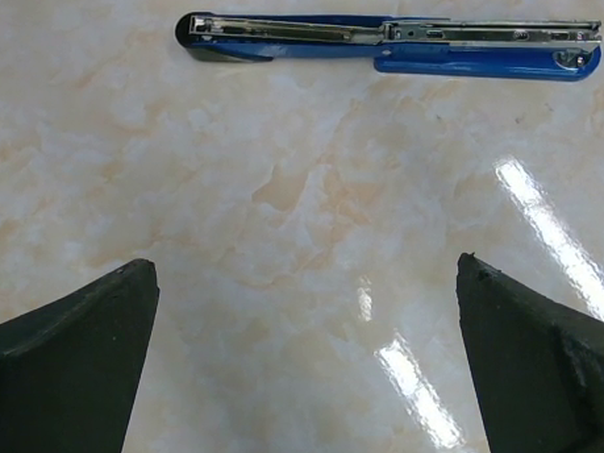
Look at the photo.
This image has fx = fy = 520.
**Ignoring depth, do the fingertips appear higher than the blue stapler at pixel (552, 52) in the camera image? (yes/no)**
No.

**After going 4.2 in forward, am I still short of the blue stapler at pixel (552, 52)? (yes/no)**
Yes.

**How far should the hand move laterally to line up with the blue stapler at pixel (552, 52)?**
To be in line with the blue stapler at pixel (552, 52), the fingertips should slide 0.167 m right.

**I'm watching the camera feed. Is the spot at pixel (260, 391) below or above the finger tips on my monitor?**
In the frame, the spot at pixel (260, 391) is below the finger tips.

